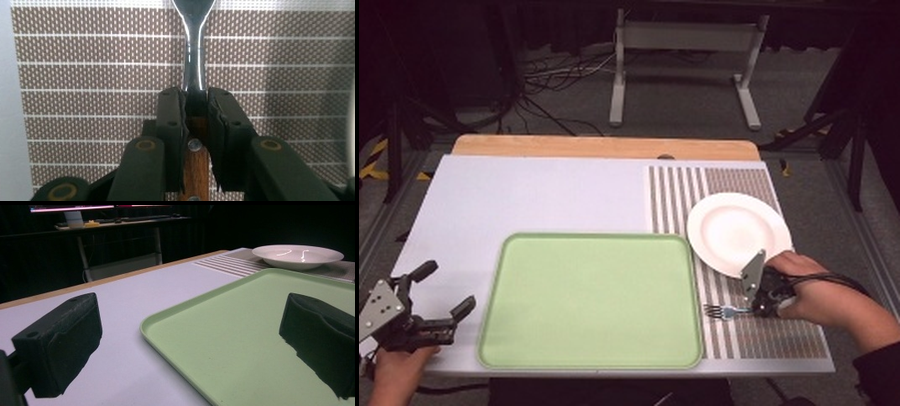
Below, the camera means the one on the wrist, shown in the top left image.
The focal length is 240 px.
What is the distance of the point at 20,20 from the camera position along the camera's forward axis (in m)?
0.103

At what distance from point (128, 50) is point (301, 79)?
0.084 metres

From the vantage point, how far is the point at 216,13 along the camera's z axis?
0.106 meters

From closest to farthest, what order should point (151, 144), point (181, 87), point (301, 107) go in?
point (151, 144), point (181, 87), point (301, 107)

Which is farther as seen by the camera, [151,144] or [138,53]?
[138,53]

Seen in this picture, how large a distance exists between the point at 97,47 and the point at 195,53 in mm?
47

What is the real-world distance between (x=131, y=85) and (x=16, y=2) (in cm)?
6.1

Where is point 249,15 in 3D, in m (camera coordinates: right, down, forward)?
(0.032, -0.038, 0.107)

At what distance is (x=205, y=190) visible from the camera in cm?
9.2

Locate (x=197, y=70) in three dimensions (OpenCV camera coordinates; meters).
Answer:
(0.007, -0.011, 0.091)

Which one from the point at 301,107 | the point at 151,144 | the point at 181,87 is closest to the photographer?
the point at 151,144

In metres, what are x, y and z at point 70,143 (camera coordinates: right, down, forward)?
(-0.054, 0.021, 0.119)

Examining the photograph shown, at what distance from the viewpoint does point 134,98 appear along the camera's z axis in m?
0.115

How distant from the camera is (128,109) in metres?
0.116

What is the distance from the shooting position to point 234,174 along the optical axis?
0.261 ft

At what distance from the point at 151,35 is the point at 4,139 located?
0.295 ft

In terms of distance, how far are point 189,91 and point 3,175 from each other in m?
0.107

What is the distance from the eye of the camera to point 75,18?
10.4 cm

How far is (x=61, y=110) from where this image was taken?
11.4 centimetres

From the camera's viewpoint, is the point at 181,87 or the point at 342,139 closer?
the point at 181,87

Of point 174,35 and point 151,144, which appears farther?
point 174,35

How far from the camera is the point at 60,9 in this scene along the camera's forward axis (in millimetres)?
102
